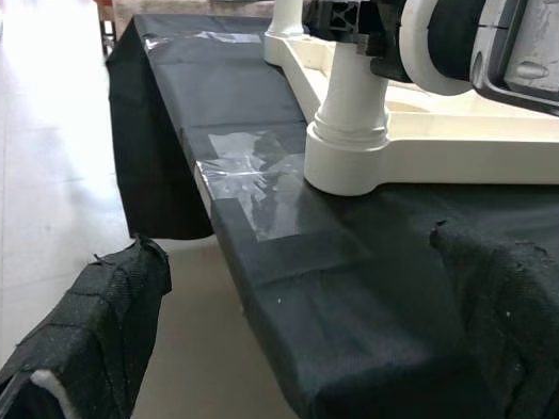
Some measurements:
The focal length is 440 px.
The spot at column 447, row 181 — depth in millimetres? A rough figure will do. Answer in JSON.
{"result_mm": 323}
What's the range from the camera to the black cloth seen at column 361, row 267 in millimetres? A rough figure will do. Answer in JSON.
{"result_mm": 239}
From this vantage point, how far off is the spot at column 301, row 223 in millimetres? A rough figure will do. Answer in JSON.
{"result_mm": 271}
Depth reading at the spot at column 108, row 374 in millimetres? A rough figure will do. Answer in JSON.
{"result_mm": 73}
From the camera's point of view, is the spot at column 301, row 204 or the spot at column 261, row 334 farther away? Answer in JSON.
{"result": "spot at column 301, row 204"}
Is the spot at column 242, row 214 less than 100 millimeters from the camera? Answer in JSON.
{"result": false}
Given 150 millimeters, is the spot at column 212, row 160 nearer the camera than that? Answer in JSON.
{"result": false}
